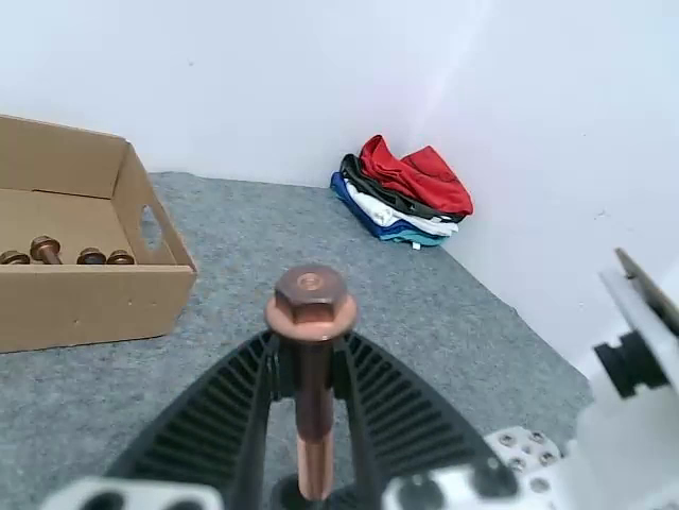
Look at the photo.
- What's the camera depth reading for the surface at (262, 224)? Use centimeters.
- It's about 44.0 centimeters away.
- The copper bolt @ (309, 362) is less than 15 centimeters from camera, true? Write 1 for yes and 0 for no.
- 1
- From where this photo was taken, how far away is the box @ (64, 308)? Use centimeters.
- It's 26.1 centimeters away.
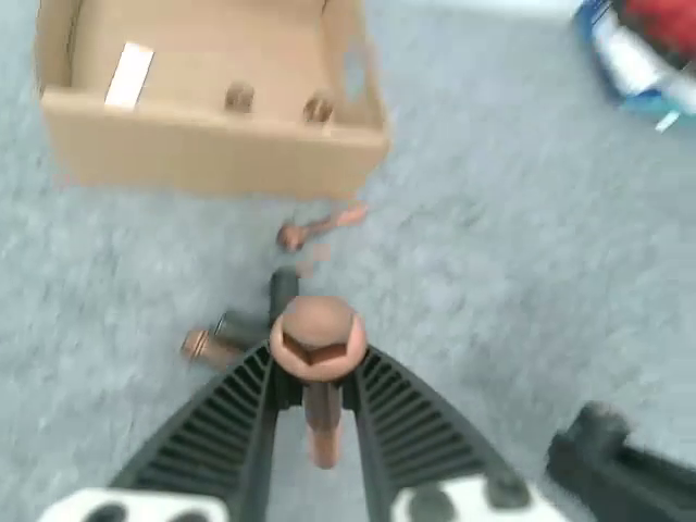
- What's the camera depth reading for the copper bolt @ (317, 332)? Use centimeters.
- It's about 11.1 centimeters away.
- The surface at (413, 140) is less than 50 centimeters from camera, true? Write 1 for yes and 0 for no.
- 1
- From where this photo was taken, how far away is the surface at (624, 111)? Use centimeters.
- It's 47.7 centimeters away.
